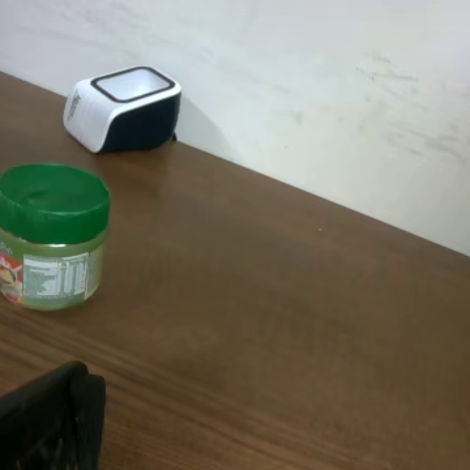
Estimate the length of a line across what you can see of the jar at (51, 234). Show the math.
Real span: about 10.0 cm
Edges: (49, 310), (53, 165)
Span in the image = sqrt((53 - 49)^2 + (310 - 165)^2) = 145 px
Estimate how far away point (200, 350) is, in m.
0.314
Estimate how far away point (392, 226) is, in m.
0.635
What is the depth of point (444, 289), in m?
0.532
